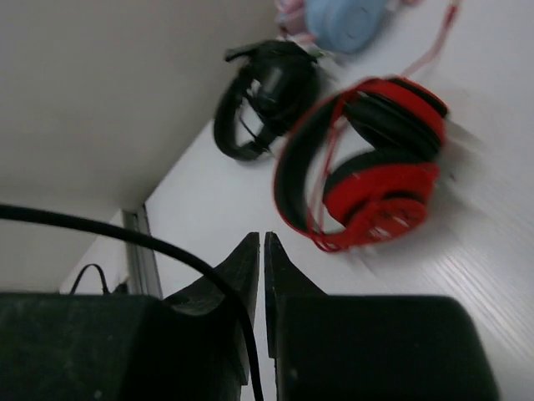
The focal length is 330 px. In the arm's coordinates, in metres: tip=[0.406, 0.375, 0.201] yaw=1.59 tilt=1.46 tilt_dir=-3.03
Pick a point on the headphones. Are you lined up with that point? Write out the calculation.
Headphones: at (377, 194)
Going straight down, the gripper lands at: (405, 310)
Error right in the picture ≈ 0.022 m (measured in the arm's xy plane; from this camera angle, the point appears left of the landing spot)
Error up in the picture ≈ 0.065 m
Picture right, in the arm's axes = (cos(yaw), sin(yaw)) = (cos(1.59), sin(1.59)) = (-0.019, 1.000)
Picture up, in the arm's axes = (-sin(yaw), cos(yaw)) = (-1.000, -0.019)
Move = error right × picture right + error up × picture up = 0.022 × (-0.019, 1.000) + 0.065 × (-1.000, -0.019) = (-0.065, 0.021) m
Goal = tip + move = (0.406, 0.375) + (-0.065, 0.021) = (0.341, 0.396) m
Distance to move = √((-0.065)² + 0.021²) = 0.068 m
Lined up (within 0.02 m)? 0.068 ≥ 0.02, so no
